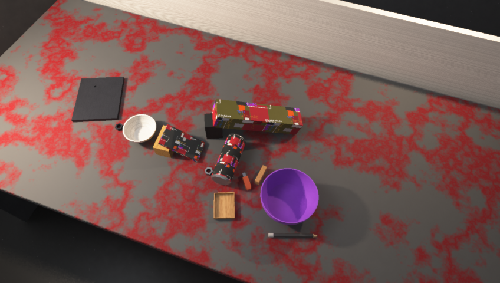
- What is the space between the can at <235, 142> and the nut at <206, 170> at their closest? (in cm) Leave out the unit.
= 0.9
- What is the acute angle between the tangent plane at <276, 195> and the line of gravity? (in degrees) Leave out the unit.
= 90
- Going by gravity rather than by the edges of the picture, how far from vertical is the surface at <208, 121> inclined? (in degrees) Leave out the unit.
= 90
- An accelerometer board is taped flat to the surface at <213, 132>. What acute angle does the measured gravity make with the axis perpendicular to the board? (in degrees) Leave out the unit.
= 90
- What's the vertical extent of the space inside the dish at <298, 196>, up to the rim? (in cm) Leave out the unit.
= 5.1
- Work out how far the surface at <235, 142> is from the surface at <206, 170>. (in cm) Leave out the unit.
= 10.7
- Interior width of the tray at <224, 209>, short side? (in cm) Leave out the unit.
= 4.9
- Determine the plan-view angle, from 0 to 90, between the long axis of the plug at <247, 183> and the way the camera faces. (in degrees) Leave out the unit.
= 19
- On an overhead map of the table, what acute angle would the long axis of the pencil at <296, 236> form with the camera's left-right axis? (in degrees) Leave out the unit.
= 1
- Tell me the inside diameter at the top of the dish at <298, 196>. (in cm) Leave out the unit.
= 13.6
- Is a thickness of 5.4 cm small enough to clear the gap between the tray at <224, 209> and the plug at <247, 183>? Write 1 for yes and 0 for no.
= 0
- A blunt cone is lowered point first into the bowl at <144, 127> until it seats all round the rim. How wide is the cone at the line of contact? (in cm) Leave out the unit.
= 8.5
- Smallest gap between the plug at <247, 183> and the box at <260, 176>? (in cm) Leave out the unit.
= 1.2
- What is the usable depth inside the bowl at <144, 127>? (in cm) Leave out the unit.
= 3.2
